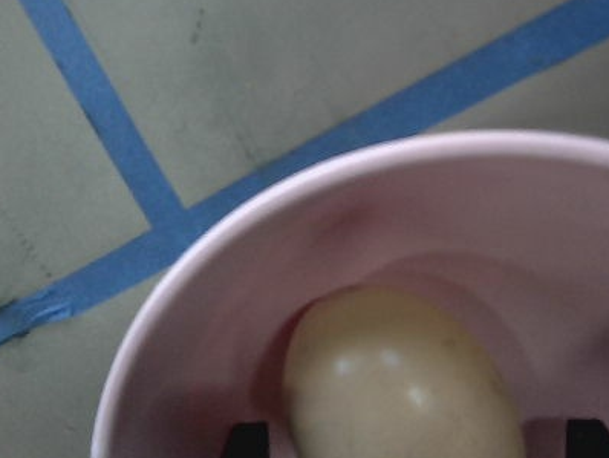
Prompt: camera distance: point (133, 322) less than point (175, 437)? Return a boolean.
Response: false

Prompt: Which is the more faraway one, point (432, 39) or point (138, 201)?
Response: point (138, 201)

Prompt: In terms of depth, which comes first from the camera: point (199, 409) or point (161, 310)?
Response: point (161, 310)

Prompt: How far away from the viewer does point (225, 195) sit? Measure in cm. Digits only.
Response: 17

